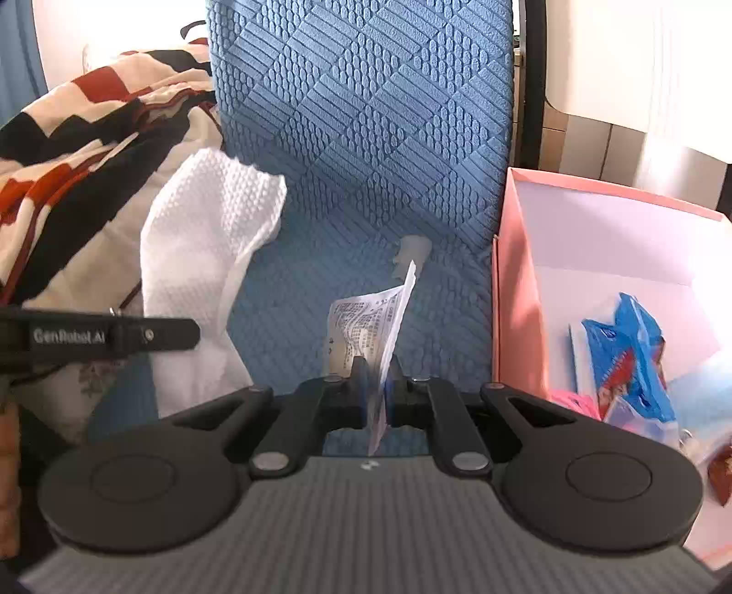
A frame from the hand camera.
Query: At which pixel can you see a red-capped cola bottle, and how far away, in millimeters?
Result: not in frame
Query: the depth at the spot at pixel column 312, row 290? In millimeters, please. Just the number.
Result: 367
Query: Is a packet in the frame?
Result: yes
